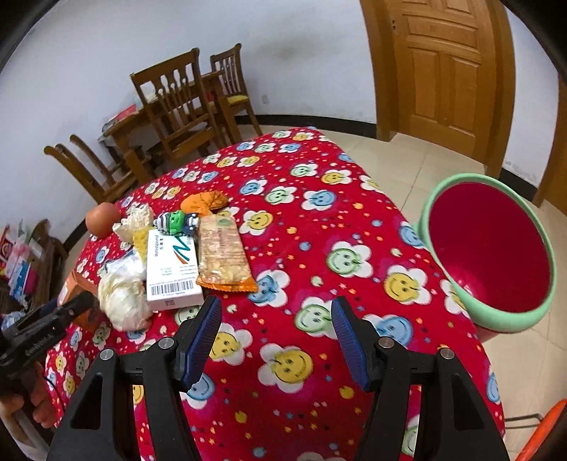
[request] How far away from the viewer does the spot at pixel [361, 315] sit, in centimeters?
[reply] Its depth is about 14.5 cm.
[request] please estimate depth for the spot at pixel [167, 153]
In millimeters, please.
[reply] It's 1047 mm away.
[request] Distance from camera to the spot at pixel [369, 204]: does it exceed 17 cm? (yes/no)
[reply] Yes
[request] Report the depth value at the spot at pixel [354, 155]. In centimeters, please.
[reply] The camera is 132.8 cm from the spot at pixel [354, 155].
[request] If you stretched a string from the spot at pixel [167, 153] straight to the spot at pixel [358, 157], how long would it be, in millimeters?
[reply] My estimate is 1176 mm.
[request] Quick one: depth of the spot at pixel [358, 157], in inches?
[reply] Roughly 51.4 in from the viewpoint.
